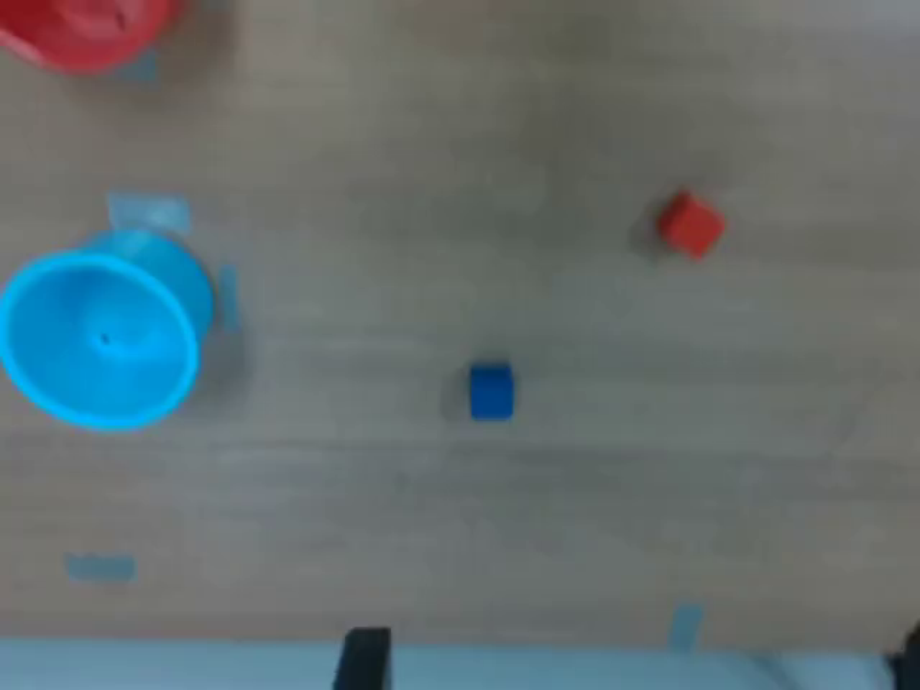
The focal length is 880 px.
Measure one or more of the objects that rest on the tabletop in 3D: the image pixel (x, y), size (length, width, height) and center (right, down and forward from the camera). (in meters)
red cube: [687, 224], [0.027, 0.027, 0.026], [0.127, -0.068, 0.491] m
blue cube: [492, 385], [0.024, 0.023, 0.028], [0.019, 0.027, 0.530] m

